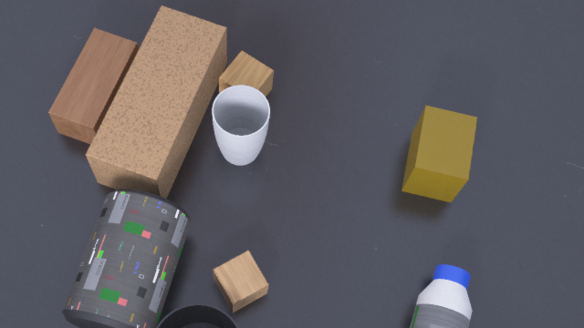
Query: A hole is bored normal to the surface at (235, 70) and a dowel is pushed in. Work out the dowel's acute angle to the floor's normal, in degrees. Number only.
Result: 0
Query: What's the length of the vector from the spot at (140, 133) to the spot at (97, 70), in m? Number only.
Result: 0.088
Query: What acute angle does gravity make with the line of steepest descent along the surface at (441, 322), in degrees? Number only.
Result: 81
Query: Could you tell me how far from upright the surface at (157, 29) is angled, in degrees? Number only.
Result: 90
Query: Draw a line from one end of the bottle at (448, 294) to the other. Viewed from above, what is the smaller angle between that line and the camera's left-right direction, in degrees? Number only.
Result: 72
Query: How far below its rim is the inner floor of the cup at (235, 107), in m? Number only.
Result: 0.071
